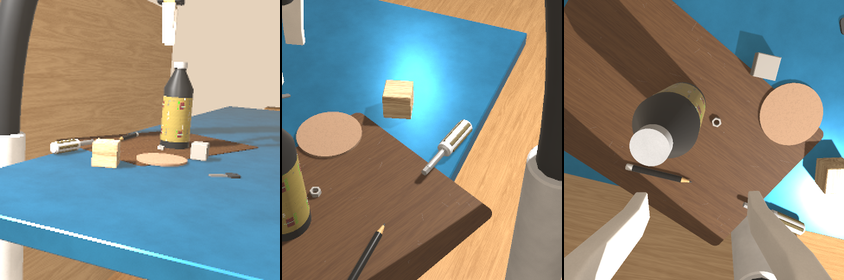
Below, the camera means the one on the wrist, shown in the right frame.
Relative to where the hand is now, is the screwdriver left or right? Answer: Right.
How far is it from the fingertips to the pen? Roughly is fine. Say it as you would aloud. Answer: Two hundred forty-one millimetres.
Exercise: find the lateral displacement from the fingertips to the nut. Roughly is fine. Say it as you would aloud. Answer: Fourteen millimetres right.
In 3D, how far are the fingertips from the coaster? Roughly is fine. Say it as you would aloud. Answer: Two hundred forty-eight millimetres.
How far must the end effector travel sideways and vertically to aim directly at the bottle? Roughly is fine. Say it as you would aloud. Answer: Twenty-seven millimetres left, forty-two millimetres up.
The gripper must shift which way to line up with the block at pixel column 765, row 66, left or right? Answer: Right.
